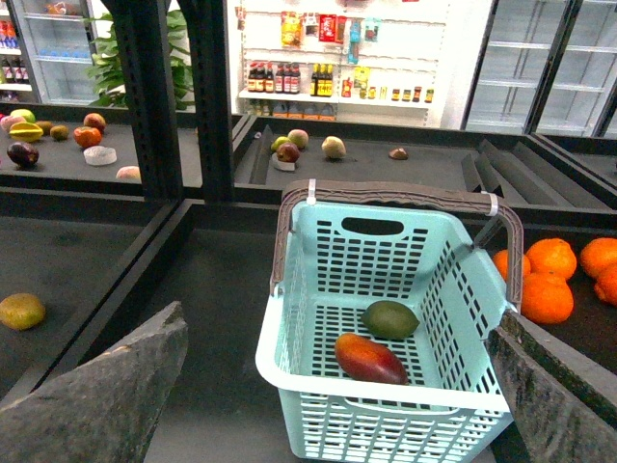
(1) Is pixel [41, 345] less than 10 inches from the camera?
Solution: No.
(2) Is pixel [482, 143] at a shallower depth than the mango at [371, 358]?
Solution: No.
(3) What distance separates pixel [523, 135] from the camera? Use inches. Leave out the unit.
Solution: 65.0
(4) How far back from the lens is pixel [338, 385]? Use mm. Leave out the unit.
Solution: 348
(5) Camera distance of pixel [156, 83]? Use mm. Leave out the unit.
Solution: 829
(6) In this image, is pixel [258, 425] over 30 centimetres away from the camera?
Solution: Yes.
